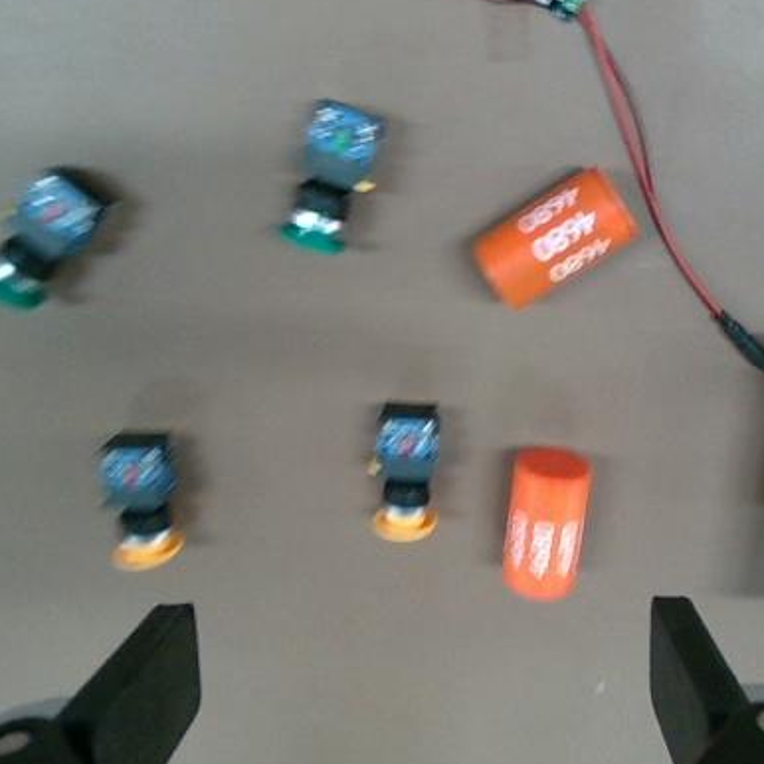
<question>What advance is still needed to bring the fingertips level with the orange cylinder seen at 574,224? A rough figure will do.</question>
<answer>24cm.</answer>
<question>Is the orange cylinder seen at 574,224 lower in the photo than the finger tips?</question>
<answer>No.</answer>
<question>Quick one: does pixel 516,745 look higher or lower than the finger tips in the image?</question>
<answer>Lower.</answer>
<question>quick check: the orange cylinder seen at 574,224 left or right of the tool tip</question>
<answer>Right.</answer>
